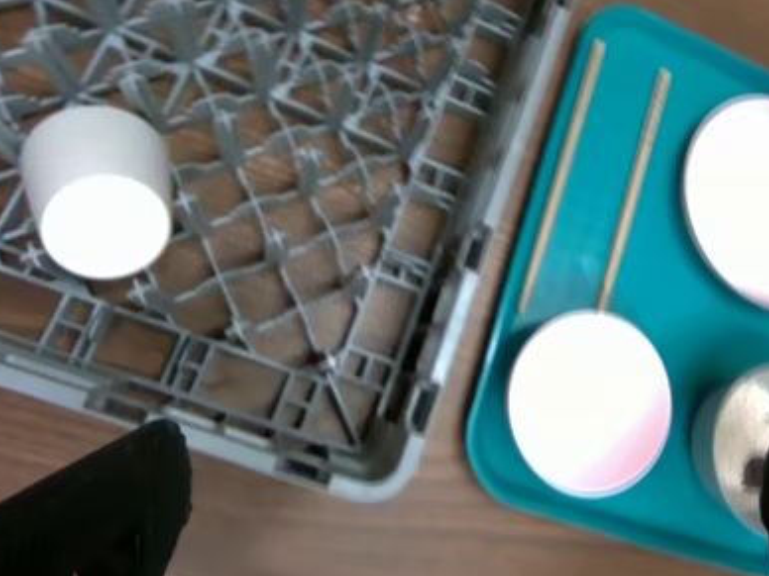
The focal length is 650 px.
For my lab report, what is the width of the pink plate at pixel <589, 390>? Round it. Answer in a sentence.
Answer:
The estimated width of the pink plate at pixel <589, 390> is 12 centimeters.
